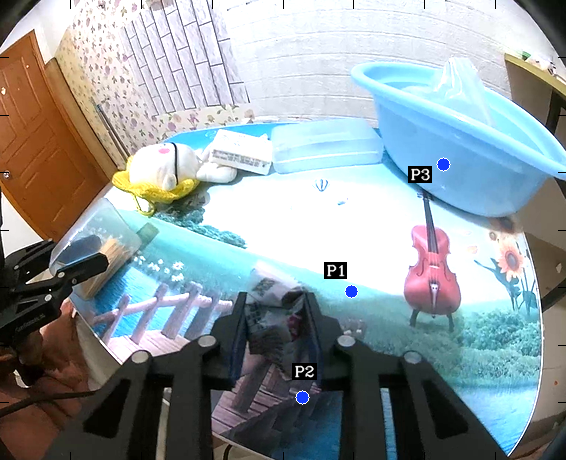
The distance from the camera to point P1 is 13.4 cm.
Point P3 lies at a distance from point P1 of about 11.5 cm.
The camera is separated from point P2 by 9.6 cm.
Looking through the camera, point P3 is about 12.9 cm away.
